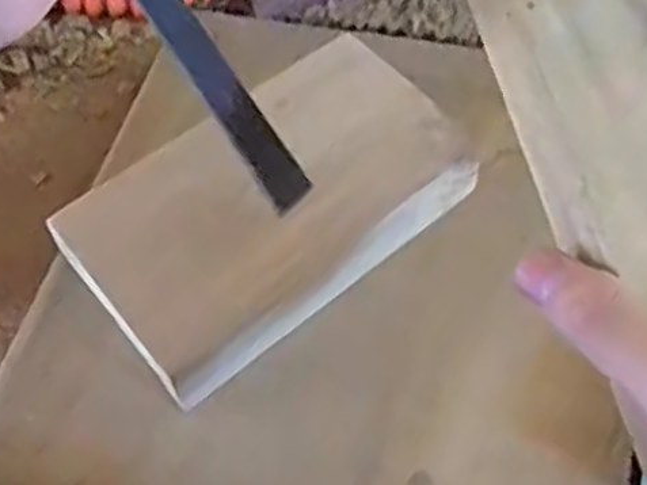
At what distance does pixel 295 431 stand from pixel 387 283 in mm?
79

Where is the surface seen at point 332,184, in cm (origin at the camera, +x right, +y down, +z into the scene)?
(0.4, -2.4, 38.3)

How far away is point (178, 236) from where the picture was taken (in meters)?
0.373

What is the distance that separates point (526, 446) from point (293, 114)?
172 mm

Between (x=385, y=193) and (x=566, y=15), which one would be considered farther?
(x=385, y=193)

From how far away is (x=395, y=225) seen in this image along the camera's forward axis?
392 millimetres

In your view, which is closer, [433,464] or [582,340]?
[582,340]

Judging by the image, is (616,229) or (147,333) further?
(147,333)

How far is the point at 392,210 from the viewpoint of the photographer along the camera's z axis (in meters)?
0.381

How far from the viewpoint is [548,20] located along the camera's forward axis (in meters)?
0.252

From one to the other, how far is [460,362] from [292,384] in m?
0.070

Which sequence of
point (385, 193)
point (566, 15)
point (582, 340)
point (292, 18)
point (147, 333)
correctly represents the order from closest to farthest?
point (582, 340) < point (566, 15) < point (147, 333) < point (385, 193) < point (292, 18)

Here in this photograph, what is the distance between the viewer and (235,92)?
1.026 feet

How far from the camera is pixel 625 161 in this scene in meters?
0.244

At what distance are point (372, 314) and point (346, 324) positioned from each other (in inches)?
0.47

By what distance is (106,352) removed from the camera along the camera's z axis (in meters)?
0.387

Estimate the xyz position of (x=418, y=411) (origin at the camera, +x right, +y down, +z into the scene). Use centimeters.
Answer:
(3.8, 6.8, 36.6)

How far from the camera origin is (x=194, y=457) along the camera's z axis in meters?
0.360

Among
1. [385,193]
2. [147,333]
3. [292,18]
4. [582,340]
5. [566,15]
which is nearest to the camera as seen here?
[582,340]

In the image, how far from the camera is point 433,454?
1.168 feet

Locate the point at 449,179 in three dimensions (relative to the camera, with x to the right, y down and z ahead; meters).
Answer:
(0.055, -0.028, 0.397)

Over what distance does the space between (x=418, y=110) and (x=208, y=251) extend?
11.5 centimetres
